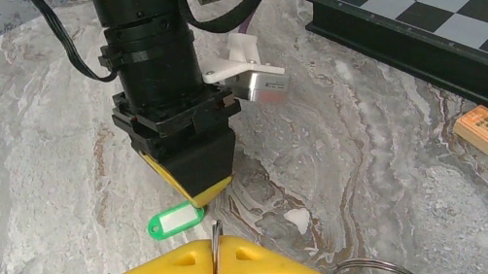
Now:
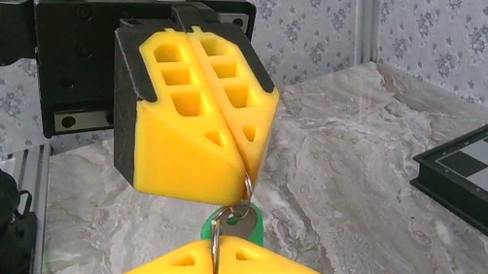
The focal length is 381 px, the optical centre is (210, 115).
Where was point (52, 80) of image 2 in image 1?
moved
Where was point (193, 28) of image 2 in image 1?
out of view
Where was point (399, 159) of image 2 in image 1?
[291, 7]
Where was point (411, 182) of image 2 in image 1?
[307, 27]
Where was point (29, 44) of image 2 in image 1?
moved
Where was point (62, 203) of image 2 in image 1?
out of view
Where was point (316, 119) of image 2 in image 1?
out of view
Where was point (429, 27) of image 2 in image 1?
out of view
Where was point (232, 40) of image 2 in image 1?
moved
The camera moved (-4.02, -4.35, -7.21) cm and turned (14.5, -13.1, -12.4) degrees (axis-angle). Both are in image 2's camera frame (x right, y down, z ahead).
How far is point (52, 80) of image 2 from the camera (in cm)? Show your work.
Match in image 1: it moved, so can't triangulate
Depth by eye ≈ 15.4 cm
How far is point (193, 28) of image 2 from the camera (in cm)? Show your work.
Match in image 1: out of view, so can't triangulate
Depth by eye ≈ 14.6 cm
